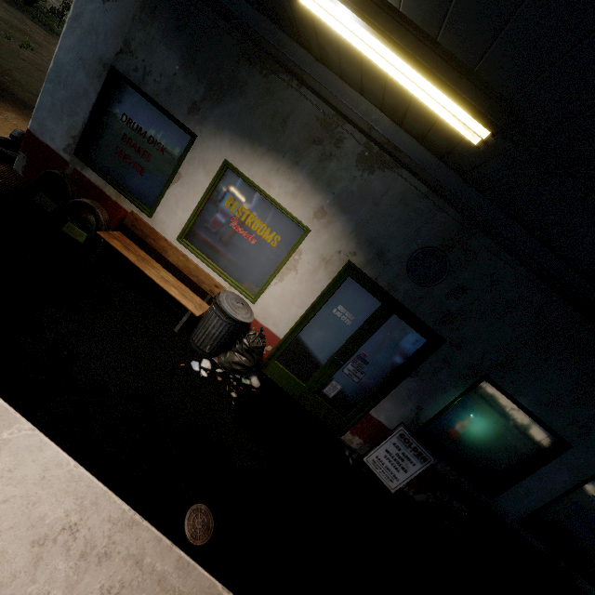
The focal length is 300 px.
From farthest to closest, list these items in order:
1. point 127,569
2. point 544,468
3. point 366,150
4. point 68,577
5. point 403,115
1. point 544,468
2. point 366,150
3. point 403,115
4. point 127,569
5. point 68,577

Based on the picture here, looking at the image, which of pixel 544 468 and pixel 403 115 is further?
pixel 544 468

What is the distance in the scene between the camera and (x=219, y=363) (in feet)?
15.8

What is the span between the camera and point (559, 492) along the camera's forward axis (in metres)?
4.78

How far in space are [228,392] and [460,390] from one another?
11.9 feet

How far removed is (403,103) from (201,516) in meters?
4.76

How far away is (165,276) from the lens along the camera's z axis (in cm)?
491

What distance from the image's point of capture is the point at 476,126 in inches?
87.0

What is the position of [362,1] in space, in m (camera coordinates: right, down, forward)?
(0.47, -2.13, 2.14)

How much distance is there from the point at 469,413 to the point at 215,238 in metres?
5.08

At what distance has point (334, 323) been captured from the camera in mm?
4988

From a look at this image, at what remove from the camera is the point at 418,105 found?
9.93ft

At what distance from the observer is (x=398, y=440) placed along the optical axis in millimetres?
4773

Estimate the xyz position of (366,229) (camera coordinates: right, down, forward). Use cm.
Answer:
(103, -102, 445)

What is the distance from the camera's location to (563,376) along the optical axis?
4.36 meters

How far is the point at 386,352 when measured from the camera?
492 centimetres

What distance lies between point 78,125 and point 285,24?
12.5ft

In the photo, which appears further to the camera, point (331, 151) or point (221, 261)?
point (221, 261)

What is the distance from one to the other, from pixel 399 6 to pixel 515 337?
429cm

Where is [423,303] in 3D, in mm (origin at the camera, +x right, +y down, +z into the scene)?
(1917, 92, 4527)

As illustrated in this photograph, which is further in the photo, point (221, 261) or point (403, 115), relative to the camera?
point (221, 261)

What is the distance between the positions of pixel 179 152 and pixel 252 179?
51.9 inches

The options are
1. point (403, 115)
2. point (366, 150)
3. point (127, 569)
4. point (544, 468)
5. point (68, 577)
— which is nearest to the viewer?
point (68, 577)
